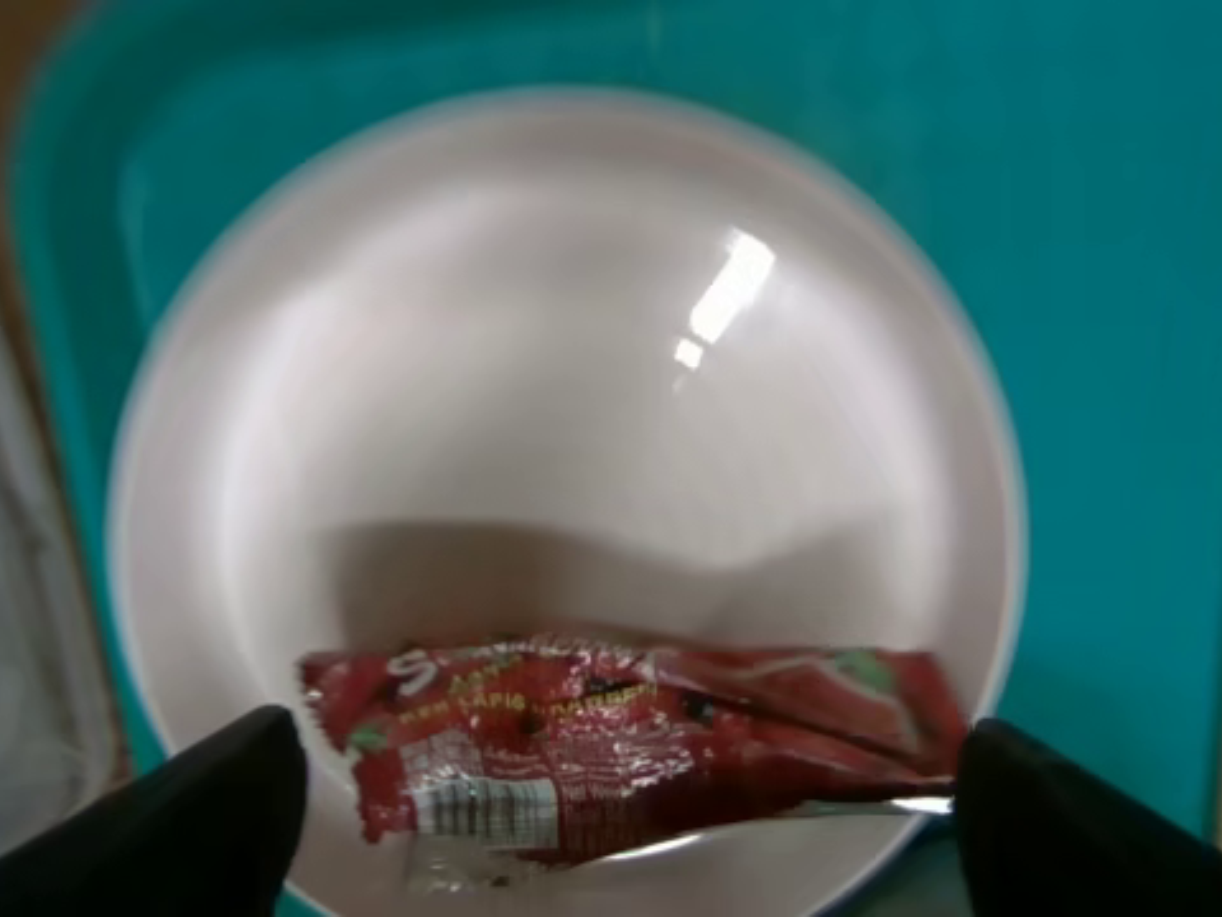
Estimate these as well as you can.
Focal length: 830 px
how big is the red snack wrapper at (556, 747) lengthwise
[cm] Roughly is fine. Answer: I'd guess 13 centimeters.
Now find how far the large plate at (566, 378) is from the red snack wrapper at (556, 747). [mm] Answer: Best guess: 79 millimeters.
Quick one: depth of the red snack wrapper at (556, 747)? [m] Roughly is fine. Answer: That's 0.17 meters.
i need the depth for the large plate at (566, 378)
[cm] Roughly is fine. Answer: It's roughly 18 centimeters from the lens.
